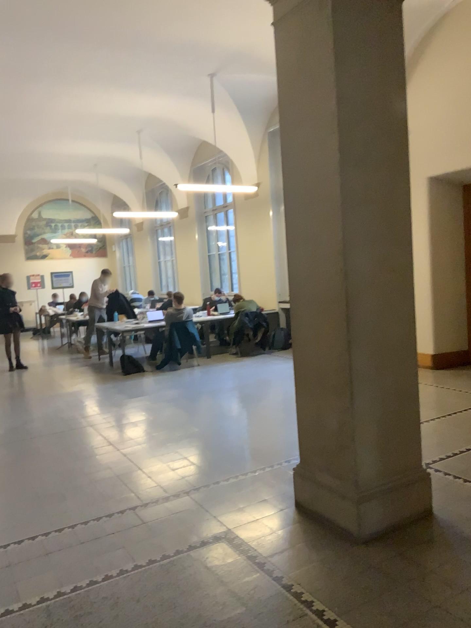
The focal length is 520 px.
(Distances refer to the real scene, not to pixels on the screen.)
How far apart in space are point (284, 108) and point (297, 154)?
1.13 feet

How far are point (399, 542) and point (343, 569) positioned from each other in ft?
1.38

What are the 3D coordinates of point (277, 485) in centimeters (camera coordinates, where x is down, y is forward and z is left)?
(124, 364, -30)

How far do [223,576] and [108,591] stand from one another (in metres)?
0.57

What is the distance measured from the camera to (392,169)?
2939mm

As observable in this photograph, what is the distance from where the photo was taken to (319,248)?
9.95 feet

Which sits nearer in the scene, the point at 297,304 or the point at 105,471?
the point at 297,304

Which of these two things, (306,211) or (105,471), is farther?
(105,471)

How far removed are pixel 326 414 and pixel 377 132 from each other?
1.65 m

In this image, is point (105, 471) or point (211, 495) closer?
point (211, 495)

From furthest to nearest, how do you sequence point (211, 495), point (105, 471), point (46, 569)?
point (105, 471) > point (211, 495) > point (46, 569)

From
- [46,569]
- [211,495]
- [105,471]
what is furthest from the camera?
[105,471]

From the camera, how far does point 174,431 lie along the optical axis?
4.95 meters

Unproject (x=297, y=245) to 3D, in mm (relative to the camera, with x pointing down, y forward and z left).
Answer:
(-371, 3139, -375)

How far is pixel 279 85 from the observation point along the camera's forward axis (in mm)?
3248

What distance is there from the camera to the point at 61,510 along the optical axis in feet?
11.4

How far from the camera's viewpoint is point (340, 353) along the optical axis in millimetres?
3039

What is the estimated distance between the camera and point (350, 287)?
9.47 feet

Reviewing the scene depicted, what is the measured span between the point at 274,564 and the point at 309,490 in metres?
0.63

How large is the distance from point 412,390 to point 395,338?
1.17ft

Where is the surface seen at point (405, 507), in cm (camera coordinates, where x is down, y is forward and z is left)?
(117, 306, -100)

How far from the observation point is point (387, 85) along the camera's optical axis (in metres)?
2.89

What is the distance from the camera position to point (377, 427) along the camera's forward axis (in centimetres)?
300
